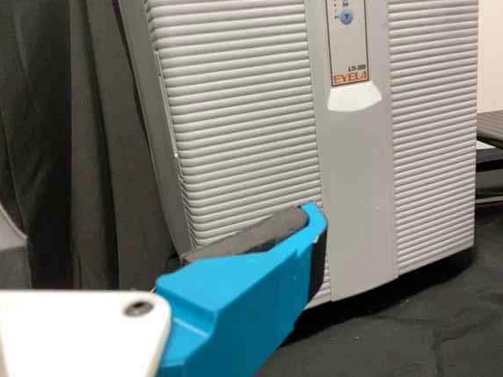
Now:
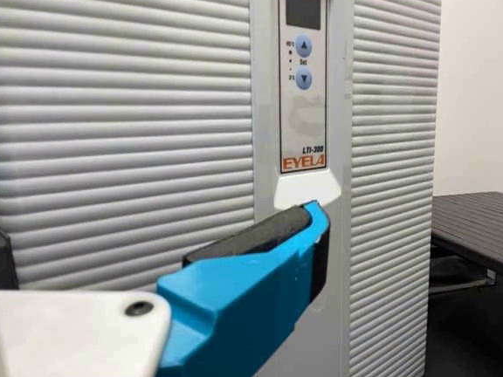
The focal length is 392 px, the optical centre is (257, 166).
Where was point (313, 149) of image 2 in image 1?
[357, 67]
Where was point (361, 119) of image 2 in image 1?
[397, 40]
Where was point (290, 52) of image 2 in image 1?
out of view
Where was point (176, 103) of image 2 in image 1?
[258, 46]
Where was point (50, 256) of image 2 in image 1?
[198, 138]
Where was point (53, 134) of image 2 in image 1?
[193, 72]
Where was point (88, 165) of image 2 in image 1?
[212, 87]
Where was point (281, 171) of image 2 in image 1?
[333, 85]
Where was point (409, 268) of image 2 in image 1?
[450, 156]
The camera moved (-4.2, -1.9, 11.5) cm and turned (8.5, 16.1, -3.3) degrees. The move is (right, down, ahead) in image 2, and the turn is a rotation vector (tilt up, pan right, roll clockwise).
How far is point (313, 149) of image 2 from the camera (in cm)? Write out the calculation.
Same point in image 1: (357, 67)
Lens distortion: small
Corrected for the turn = (357, 67) rotated by (-8.5, -16.1, 3.3) degrees = (247, 132)
Disparity in x = 247 - 313 = -66 px
Pixels from centre = 247 - 257 = -10 px
Depth = (focal length × move right - pixels from centre × move ahead) / disparity = (392 × (-4.2) - (-10) × 11.5) / (-66) = (-1646.4 - (-115)) / (-66) = -1531.4 / (-66) = 23.2 cm
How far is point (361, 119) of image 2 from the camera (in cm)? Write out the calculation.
Same point in image 1: (397, 40)
Lens distortion: small
Corrected for the turn = (397, 40) rotated by (-8.5, -16.1, 3.3) degrees = (283, 112)
Disparity in x = 283 - 361 = -78 px
Pixels from centre = 283 - 257 = 26 px
Depth = (focal length × move right - pixels from centre × move ahead) / disparity = (392 × (-4.2) - 26 × 11.5) / (-78) = (-1646.4 - 299) / (-78) = -1945.4 / (-78) = 24.9 cm
